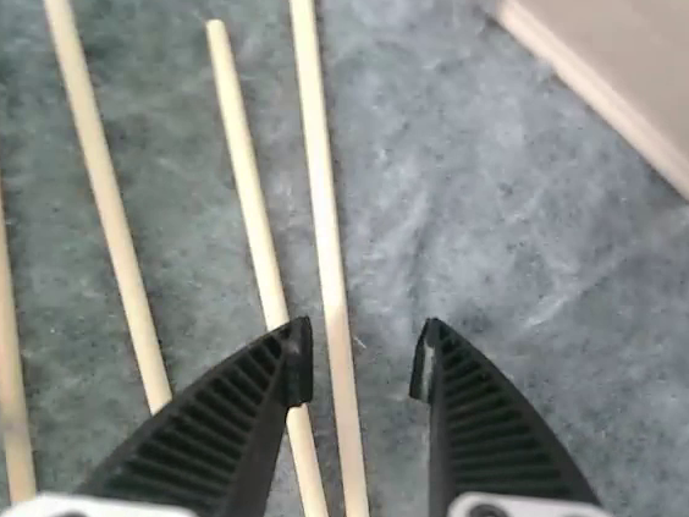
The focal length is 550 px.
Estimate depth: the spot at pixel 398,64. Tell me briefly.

Close to 5.7 inches.

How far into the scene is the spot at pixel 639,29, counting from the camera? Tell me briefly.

Estimated at 4.6 inches.

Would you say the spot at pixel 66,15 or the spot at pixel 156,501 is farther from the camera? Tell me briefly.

the spot at pixel 66,15

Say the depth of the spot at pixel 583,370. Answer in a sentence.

Its depth is about 5.9 inches.

